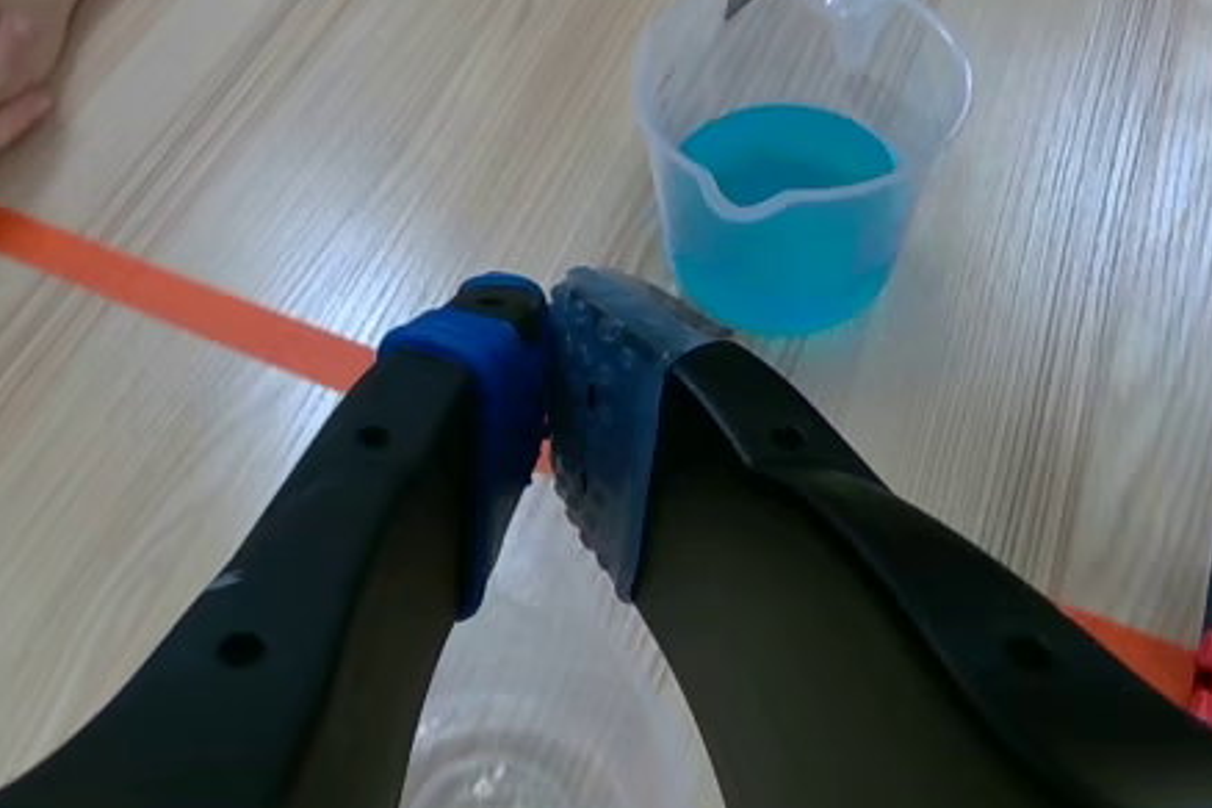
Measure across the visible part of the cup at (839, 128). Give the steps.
True size: about 9.4 cm
Edges: (660, 199), (969, 77)
Apparent size = sqrt((969 - 660)^2 + (199 - 77)^2) = 332 px
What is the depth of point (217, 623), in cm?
6.9
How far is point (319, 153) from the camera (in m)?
0.443
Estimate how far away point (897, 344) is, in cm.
34.9
